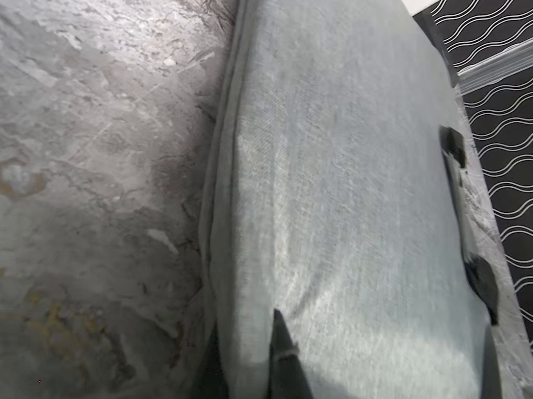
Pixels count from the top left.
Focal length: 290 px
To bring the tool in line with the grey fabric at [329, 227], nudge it right.
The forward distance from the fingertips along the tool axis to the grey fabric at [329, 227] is 3.1 cm.
